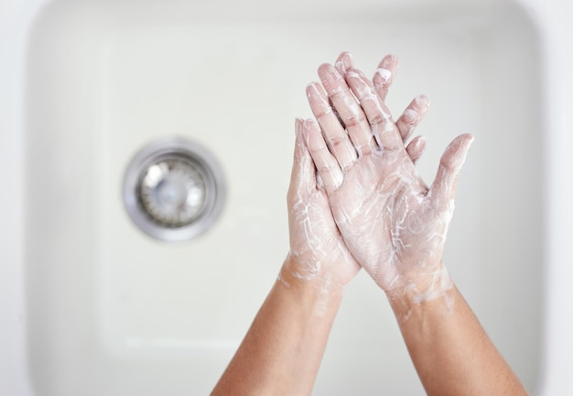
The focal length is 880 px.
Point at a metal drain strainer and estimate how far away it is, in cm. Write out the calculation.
Position in the image: (173, 190)
Opposite edges: (170, 138), (177, 240)
Apparent span = √((177 - 170)² + (240 - 138)²) = 102 px
Real span ≈ 11.0 cm
Distance = focal length · real span / apparent span = 880 · 11.0 / 102 = 94.9 cm
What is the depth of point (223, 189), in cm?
95.2
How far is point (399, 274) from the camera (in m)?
0.75
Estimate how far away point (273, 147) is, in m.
0.95
